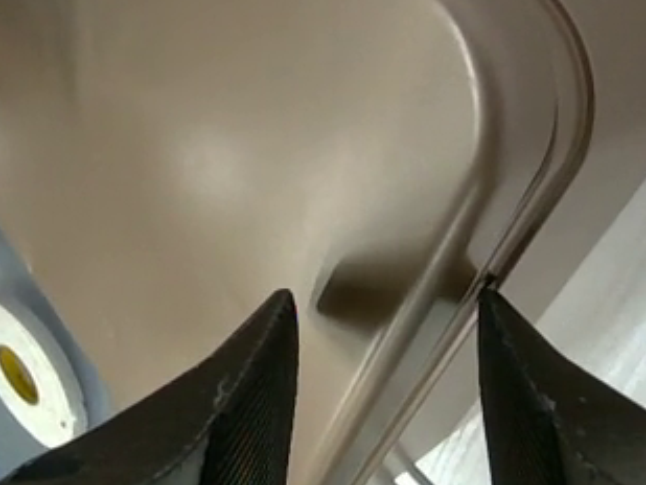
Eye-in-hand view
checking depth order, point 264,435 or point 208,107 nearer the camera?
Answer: Point 264,435
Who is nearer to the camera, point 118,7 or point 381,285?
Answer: Point 381,285
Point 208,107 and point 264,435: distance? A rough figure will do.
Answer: 76 millimetres
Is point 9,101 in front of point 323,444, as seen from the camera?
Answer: No
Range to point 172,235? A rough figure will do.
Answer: 191 millimetres
